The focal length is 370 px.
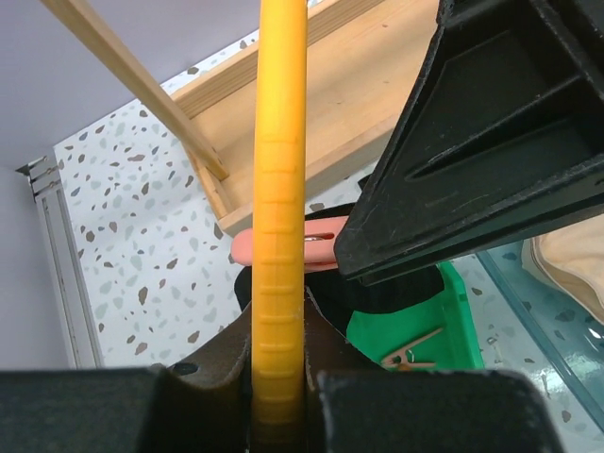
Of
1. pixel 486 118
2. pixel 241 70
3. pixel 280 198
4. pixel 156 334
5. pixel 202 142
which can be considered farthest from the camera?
pixel 241 70

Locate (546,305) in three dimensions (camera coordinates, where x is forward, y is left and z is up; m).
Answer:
(0.404, -0.265, -0.084)

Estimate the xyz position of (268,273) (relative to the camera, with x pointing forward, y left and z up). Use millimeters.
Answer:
(75, 8, -9)

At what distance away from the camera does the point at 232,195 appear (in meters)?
0.52

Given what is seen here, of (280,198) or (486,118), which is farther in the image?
(486,118)

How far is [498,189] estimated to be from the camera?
98mm

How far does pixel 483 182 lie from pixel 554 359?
38.8cm

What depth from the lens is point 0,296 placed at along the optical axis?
19.67 inches

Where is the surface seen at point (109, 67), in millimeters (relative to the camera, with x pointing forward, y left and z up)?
(314, 171, 140)

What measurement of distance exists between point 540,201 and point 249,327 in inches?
3.19

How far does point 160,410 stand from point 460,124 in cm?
10.1

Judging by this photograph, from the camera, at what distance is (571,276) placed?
1.170 ft

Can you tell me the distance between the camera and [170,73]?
24.06 inches

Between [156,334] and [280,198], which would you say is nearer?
[280,198]

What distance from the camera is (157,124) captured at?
0.59 meters

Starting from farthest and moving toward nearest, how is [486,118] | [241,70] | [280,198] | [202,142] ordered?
1. [241,70]
2. [202,142]
3. [486,118]
4. [280,198]

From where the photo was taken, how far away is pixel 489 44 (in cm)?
10.3

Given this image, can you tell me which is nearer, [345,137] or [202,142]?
[202,142]

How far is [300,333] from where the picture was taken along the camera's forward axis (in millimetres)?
78

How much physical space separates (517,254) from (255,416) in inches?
16.99

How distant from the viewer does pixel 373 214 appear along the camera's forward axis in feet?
0.38

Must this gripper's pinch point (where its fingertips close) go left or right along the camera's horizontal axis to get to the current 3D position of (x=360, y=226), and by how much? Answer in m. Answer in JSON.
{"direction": "right", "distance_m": 0.025}

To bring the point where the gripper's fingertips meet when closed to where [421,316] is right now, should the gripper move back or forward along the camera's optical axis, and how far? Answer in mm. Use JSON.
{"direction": "forward", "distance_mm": 274}

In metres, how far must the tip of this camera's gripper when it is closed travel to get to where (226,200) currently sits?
0.37

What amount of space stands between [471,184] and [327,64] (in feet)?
1.66

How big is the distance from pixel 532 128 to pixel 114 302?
552mm

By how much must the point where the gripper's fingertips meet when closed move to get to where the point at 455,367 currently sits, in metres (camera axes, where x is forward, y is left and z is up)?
(0.244, -0.166, -0.124)
